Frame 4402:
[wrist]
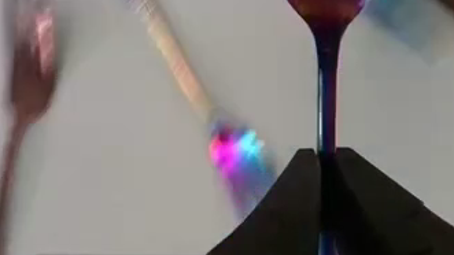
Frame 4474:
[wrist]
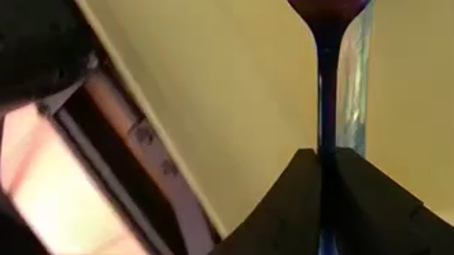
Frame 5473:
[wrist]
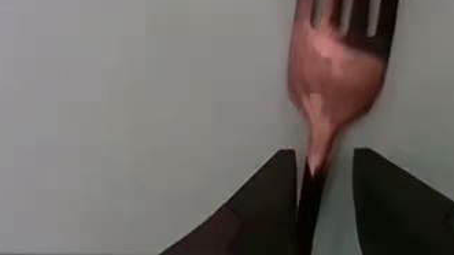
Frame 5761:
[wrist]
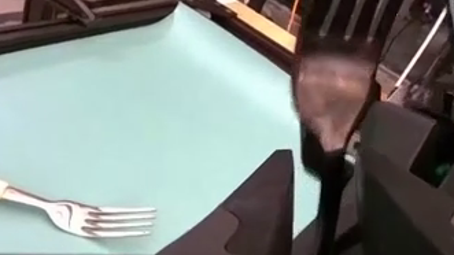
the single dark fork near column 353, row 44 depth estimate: 11 cm
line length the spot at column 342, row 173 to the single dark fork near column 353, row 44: 3 cm
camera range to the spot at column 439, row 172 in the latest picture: 14 cm
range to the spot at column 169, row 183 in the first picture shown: 23 cm
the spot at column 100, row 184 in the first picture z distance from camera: 24 cm
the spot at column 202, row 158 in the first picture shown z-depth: 22 cm
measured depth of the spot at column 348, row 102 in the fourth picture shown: 11 cm
